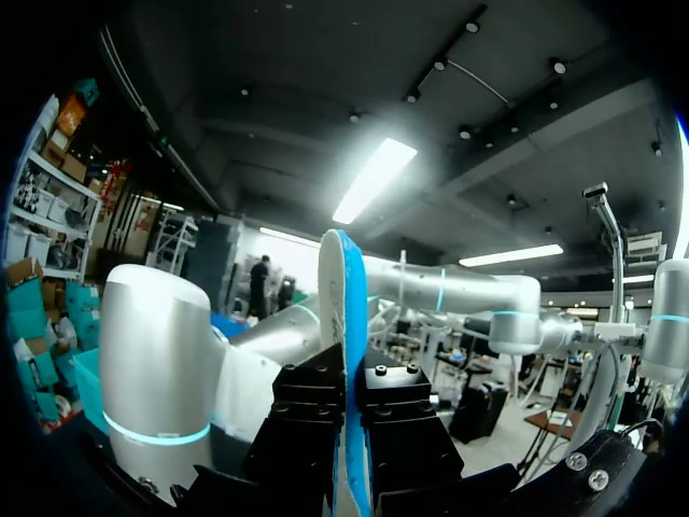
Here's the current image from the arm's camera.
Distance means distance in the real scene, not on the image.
Operator: How far apart, point to point, are the spot at pixel (253, 204) and the spot at pixel (194, 126)?
Robot: 7.9 feet
Operator: From where this photo was taken, how far away is the spot at pixel (194, 126)?
Robot: 7.0 feet
Operator: I want to know how far the spot at pixel (219, 241) is from the camera.
Robot: 5.4 feet
Operator: What's the camera depth reading for the spot at pixel (265, 247)?
Robot: 15.3 feet
Operator: Estimate the camera's range to the spot at pixel (464, 240).
Robot: 13.1 feet
Operator: Please report the distance between the lens and the spot at pixel (314, 235).
Robot: 15.0 feet
Operator: How far into the scene is the spot at pixel (253, 204), counting from the camera?
Robot: 14.6 feet
